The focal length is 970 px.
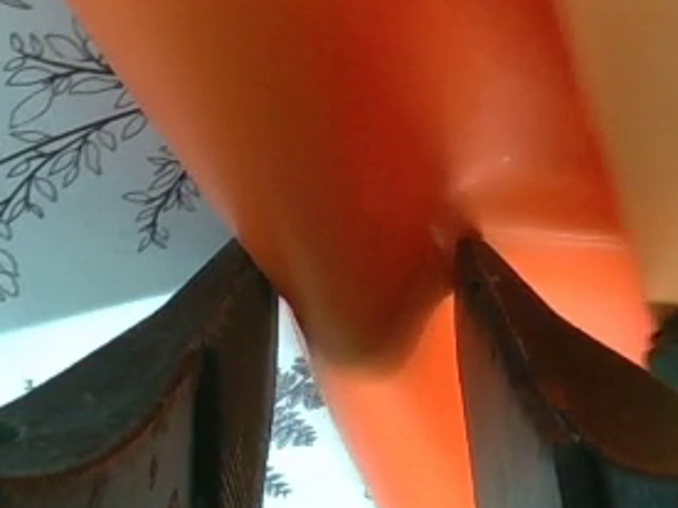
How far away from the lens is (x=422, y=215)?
152 millimetres

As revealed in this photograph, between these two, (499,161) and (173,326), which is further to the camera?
(499,161)

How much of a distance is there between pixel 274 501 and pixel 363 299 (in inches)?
2.03

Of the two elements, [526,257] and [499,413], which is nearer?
[499,413]

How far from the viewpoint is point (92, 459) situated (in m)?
0.066

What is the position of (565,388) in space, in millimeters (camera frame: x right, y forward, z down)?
(20, 87, 12)

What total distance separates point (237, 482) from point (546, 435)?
0.051 metres

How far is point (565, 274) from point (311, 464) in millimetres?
58

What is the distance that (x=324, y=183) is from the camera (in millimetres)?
140

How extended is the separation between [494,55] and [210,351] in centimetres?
6.9

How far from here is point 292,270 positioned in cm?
14.7

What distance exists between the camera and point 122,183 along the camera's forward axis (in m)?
0.137

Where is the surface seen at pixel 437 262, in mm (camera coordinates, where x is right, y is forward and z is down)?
(16, 159, 1)

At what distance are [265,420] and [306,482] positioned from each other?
0.044m

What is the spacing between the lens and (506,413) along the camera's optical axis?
0.099 metres

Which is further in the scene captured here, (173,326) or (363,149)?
(363,149)

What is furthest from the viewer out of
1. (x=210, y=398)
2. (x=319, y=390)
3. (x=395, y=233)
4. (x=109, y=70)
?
(x=319, y=390)

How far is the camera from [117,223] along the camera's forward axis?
0.140 m

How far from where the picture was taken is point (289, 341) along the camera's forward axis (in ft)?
0.542

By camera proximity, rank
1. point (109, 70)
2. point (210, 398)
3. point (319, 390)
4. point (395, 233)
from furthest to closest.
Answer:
1. point (319, 390)
2. point (395, 233)
3. point (109, 70)
4. point (210, 398)

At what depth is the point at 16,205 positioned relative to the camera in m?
0.132

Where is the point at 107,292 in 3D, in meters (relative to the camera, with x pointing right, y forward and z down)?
(-0.034, 0.145, 0.005)

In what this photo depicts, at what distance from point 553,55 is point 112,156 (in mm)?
67
